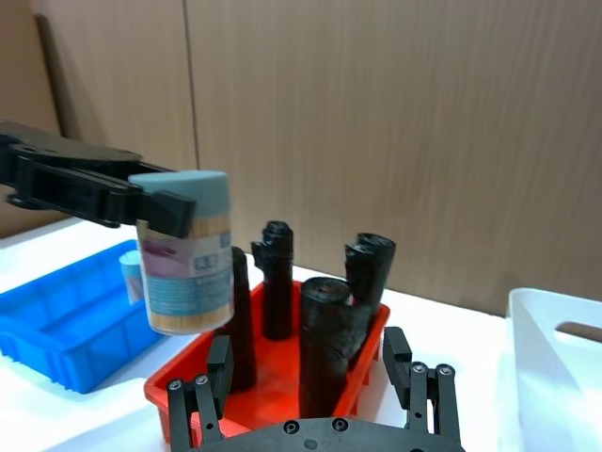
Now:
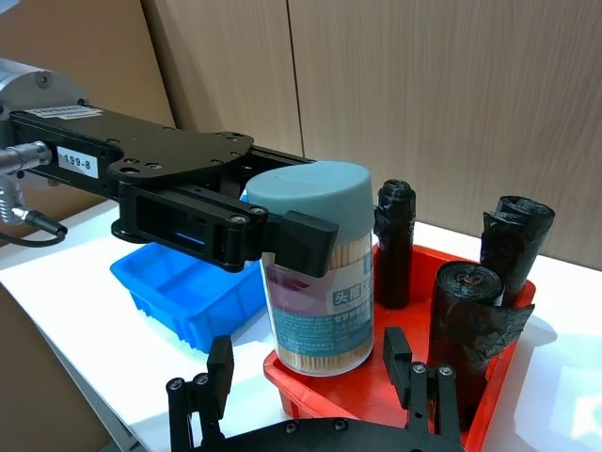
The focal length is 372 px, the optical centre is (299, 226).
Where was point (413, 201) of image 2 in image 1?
[291, 238]
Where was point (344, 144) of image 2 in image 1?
[239, 197]
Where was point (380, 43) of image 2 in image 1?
[270, 113]
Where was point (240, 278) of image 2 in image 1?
[126, 311]
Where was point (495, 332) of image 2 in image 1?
[345, 330]
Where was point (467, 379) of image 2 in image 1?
[330, 380]
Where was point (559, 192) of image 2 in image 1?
[410, 239]
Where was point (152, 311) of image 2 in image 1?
[21, 353]
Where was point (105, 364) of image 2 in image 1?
out of view
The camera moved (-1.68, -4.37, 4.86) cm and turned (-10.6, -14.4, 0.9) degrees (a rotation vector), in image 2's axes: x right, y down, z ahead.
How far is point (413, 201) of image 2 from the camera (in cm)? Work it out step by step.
Match in image 1: (291, 238)
Lens distortion: small
Without the rotation = (291, 238) rotated by (10.6, 14.4, -0.9) degrees = (386, 167)
Shift in y = 167 − 201 = -34 px
Pixels from centre = 167 − 226 = -59 px
Depth = (focal length × move down − pixels from centre × move ahead) / shift = (372 × (-4.37) − (-59) × 4.86) / (-34) = (-1625.64 − (-286.74)) / (-34) = -1338.9 / (-34) = 39.4 cm
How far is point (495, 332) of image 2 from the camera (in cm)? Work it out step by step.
Match in image 1: (345, 330)
Lens distortion: small
Without the rotation = (345, 330) rotated by (10.6, 14.4, -0.9) degrees = (443, 261)
Shift in y = 261 − 332 = -71 px
Pixels from centre = 261 − 226 = 35 px
Depth = (focal length × move down − pixels from centre × move ahead) / shift = (372 × (-4.37) − 35 × 4.86) / (-71) = (-1625.64 − 170.1) / (-71) = -1795.74 / (-71) = 25.3 cm
